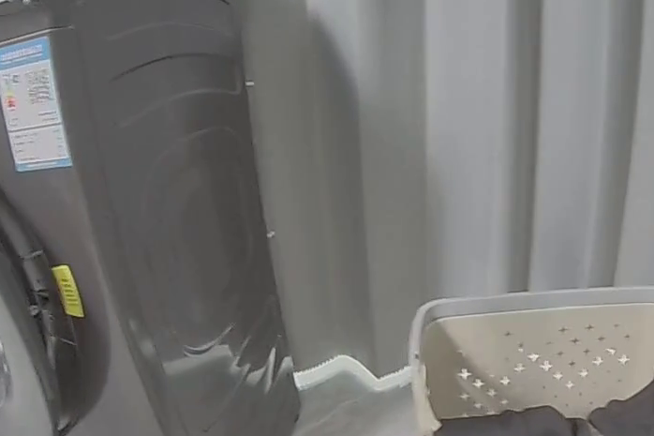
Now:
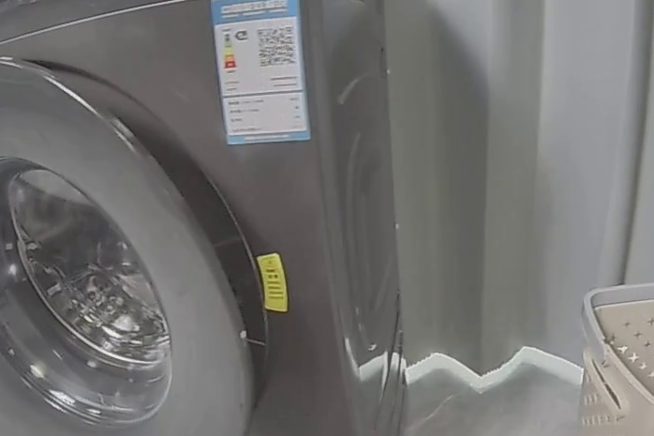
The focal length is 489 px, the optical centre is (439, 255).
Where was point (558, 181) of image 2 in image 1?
[448, 187]
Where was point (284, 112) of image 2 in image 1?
[51, 143]
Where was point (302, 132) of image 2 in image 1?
[65, 159]
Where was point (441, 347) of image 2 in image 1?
[345, 349]
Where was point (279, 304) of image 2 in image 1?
[76, 310]
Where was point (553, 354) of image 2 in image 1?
hidden
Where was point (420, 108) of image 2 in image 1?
[303, 117]
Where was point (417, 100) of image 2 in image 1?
[299, 109]
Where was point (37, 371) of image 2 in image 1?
out of view
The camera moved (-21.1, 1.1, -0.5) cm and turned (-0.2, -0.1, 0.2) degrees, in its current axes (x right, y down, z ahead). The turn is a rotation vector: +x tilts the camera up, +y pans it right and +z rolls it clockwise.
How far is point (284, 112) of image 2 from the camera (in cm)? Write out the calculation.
Match in image 1: (51, 143)
Lens distortion: too large to triangulate
Estimated depth: about 34.4 cm
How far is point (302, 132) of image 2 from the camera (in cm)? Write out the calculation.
Match in image 1: (65, 159)
Lens distortion: too large to triangulate
Estimated depth: about 35.0 cm
